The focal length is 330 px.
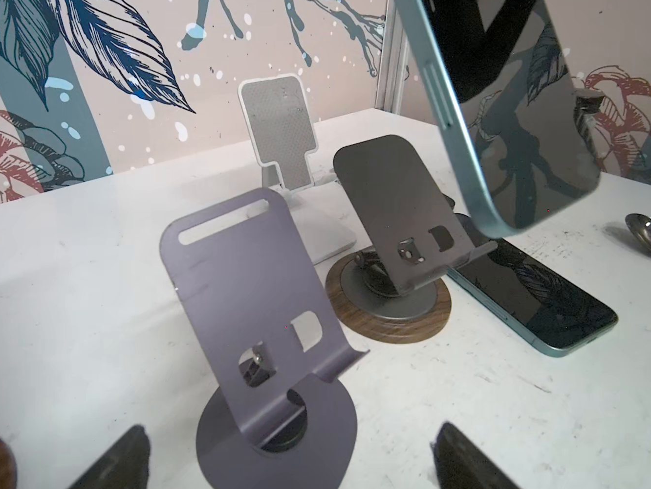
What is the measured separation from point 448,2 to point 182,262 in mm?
117

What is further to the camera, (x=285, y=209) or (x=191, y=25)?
(x=191, y=25)

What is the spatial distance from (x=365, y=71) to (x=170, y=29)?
398mm

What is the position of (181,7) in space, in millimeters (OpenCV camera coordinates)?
(-201, -307, 441)

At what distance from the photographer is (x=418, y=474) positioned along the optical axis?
0.166m

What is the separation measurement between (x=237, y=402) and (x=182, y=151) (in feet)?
1.570

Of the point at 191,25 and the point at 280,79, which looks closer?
the point at 280,79

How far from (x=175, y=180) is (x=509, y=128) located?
0.400 meters

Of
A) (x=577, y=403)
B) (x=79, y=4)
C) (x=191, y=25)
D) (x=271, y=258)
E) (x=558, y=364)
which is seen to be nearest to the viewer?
(x=271, y=258)

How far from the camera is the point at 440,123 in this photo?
10.2 cm

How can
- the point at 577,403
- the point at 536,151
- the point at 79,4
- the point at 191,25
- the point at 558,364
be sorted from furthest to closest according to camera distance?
the point at 191,25, the point at 79,4, the point at 558,364, the point at 577,403, the point at 536,151

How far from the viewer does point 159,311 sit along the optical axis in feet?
0.774

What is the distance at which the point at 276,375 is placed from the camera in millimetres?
132

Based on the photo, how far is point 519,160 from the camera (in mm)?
102

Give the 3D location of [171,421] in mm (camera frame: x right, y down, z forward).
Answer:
(-86, 92, 173)

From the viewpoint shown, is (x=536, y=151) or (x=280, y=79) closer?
(x=536, y=151)

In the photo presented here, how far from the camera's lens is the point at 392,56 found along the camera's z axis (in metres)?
0.706

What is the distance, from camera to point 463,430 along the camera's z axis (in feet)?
0.608

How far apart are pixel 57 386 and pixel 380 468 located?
19.2 cm

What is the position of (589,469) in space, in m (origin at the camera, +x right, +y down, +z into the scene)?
(0.128, 0.104, 0.176)

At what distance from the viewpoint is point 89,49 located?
0.388 metres

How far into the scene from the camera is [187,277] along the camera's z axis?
123mm

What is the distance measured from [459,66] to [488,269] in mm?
218
